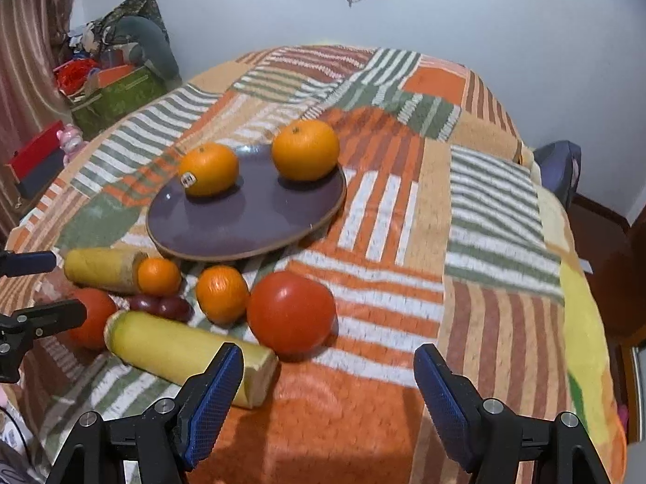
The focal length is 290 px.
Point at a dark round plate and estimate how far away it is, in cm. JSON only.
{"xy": [264, 213], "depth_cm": 25.1}
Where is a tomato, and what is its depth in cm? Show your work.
Pixel: (289, 308)
Edges: (249, 300), (331, 330)
Apparent span = √((331 − 249)² + (330 − 300)²) = 87 px
Physical span ≈ 4.9 cm
Depth = focal length × physical span / apparent span = 290 × 4.9 / 87 = 16.3 cm
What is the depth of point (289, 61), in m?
0.465
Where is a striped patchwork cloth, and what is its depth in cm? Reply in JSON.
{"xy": [444, 247], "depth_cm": 22.8}
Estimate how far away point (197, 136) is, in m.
0.359
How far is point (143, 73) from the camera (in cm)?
101.7
